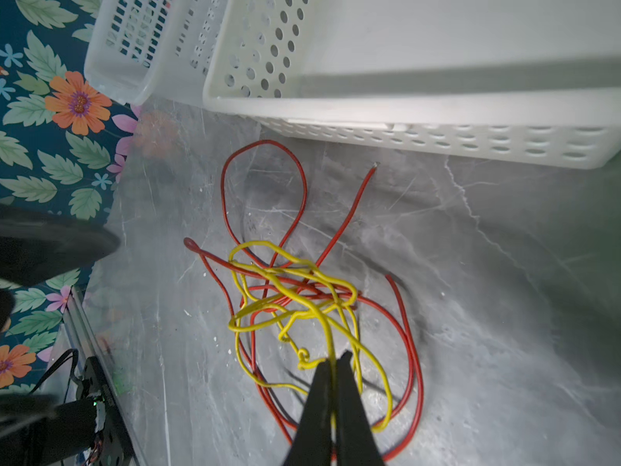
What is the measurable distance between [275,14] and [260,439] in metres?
0.342

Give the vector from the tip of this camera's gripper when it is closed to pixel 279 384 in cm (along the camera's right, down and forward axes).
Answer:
(-3.2, 7.1, 13.0)

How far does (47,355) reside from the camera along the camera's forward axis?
24.88 inches

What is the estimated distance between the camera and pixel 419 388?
0.158 meters

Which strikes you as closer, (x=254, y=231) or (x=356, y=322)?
(x=356, y=322)

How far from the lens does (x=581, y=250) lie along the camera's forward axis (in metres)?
0.123

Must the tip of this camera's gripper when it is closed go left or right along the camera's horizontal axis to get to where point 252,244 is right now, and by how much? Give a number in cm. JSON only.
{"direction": "left", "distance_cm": 6.1}

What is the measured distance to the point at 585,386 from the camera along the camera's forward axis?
0.117 m

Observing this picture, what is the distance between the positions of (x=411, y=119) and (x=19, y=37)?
681 millimetres

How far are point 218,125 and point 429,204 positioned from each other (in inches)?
11.55

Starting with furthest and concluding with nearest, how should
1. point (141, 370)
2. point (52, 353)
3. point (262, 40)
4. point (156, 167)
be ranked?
point (52, 353) → point (156, 167) → point (141, 370) → point (262, 40)

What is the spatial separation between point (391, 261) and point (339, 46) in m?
0.190

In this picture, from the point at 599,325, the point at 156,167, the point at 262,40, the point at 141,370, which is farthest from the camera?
the point at 156,167

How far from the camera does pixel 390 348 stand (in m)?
0.174

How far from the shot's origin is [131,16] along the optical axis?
37.5 cm

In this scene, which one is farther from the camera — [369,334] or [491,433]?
[369,334]

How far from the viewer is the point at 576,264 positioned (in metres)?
0.123

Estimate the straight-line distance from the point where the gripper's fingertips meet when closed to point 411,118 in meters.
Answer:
0.101

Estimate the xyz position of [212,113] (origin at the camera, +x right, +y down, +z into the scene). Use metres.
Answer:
(-0.135, -0.155, 0.366)

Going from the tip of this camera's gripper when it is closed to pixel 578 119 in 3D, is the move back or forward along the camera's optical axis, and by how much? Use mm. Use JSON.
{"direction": "back", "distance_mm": 21}

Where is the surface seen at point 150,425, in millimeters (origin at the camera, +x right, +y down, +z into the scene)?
(-198, 223, 342)

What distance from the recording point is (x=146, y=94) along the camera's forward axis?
22.6 centimetres

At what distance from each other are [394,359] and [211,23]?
290 mm

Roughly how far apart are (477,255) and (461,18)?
0.502 ft

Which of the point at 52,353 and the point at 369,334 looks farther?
the point at 52,353

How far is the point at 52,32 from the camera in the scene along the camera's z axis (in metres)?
0.478

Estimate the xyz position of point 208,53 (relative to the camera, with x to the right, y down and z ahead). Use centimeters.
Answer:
(-9.1, -15.2, 23.8)
